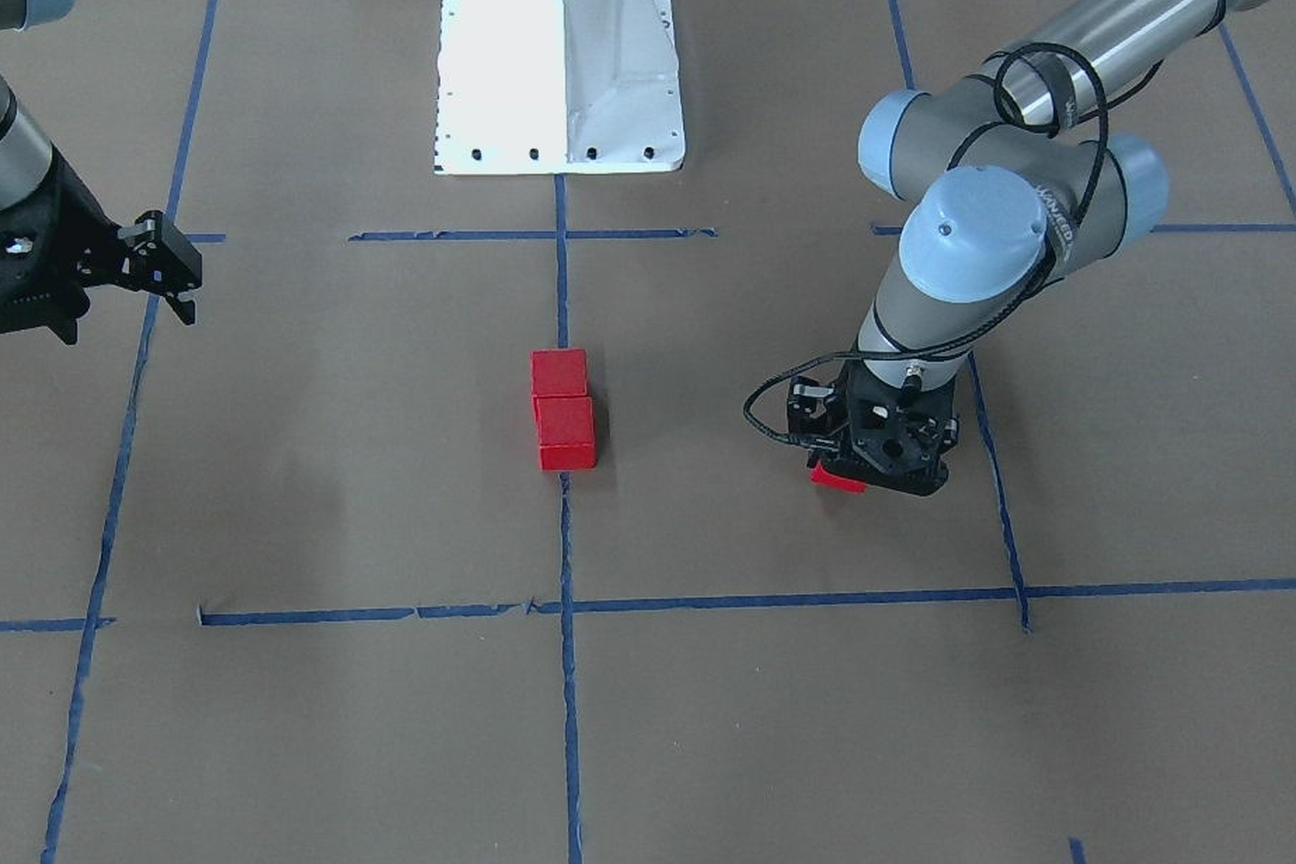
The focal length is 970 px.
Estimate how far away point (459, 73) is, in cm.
105.1
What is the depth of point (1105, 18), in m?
0.721
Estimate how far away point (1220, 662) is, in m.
0.844
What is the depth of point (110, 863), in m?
0.739
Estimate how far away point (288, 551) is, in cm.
84.7
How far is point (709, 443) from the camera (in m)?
0.904
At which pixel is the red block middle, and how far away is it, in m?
(567, 428), 0.848 m
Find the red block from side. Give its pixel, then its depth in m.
(554, 372), 0.872 m
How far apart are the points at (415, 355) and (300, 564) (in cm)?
22.7
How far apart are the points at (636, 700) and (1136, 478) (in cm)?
52.1
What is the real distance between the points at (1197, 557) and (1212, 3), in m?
0.461
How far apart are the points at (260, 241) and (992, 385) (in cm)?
74.4
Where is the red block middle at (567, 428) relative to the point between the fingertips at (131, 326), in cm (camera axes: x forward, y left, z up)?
9.4, -33.3, -7.4
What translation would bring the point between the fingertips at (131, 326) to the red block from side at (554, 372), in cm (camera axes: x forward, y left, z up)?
11.8, -32.0, -2.2
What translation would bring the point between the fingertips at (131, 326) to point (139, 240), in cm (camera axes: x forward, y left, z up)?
-8.3, -4.9, 4.5
